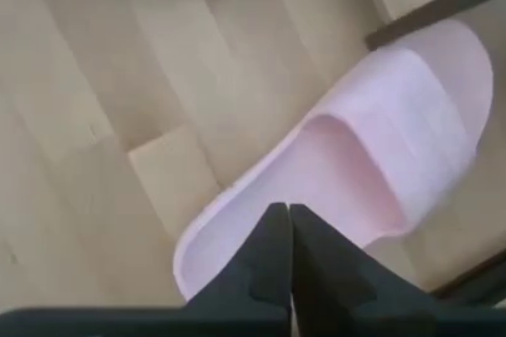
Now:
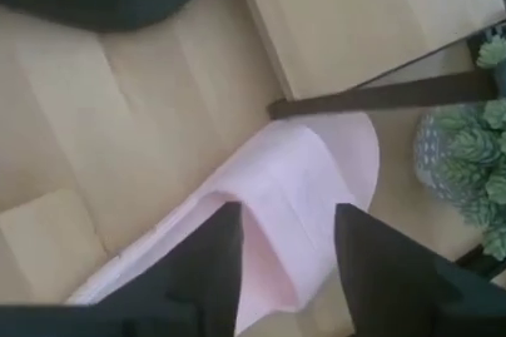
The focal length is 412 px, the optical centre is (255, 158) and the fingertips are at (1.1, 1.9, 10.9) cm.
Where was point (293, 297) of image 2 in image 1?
[402, 219]
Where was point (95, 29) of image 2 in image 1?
out of view
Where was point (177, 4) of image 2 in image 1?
out of view
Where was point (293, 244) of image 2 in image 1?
[399, 164]
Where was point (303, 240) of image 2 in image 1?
[409, 160]
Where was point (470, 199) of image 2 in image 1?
out of view
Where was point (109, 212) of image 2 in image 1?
[219, 146]
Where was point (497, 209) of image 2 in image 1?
out of view
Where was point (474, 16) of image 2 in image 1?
out of view
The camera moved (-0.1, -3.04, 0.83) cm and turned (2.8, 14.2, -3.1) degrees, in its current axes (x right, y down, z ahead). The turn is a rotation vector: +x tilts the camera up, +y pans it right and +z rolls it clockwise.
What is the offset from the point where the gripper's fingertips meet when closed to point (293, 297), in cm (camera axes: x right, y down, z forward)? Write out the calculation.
In image 1: (402, 219)
Lens distortion: small
Corrected for the turn = (402, 219) rotated by (-2.8, -14.2, 3.1) degrees = (291, 241)
Parallax in y = 241 - 297 = -56 px
Pixels from centre = 241 - 158 = 83 px
Depth = (focal length * move down - pixels from centre * move ahead) / parallax = (412 * (-3.04) - 83 * 0.83) / (-56) = (-1252.48 - 68.89) / (-56) = -1321.37 / (-56) = 23.6 cm
Right of the camera = (x - centre x) * depth / focal length = (293 - 255) * 23.6 / 412 = 2.2 cm
Down from the camera = (y - centre y) * depth / focal length = (297 - 158) * 23.6 / 412 = 8.0 cm
From the fingertips = (right, down, depth) - fingertips = (2.2, 8.0, 23.6) - (1.1, 1.9, 10.9) = (1.1, 6.1, 12.7) cm
If I closed now, would that point be between the fingertips? no
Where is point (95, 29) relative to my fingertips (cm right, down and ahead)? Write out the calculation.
In image 1: out of view, so can't triangulate
Depth: about 24.2 cm
Right of the camera = (x - centre x) * depth / focal length = (95 - 255) * 24.2 / 412 = -9.4 cm
Down from the camera = (y - centre y) * depth / focal length = (29 - 158) * 24.2 / 412 = -7.6 cm
From the fingertips = (right, down, depth) - fingertips = (-9.4, -7.6, 24.2) - (1.1, 1.9, 10.9) = (-10.5, -9.5, 13.3) cm
If I closed now, would that point be between the fingertips? no
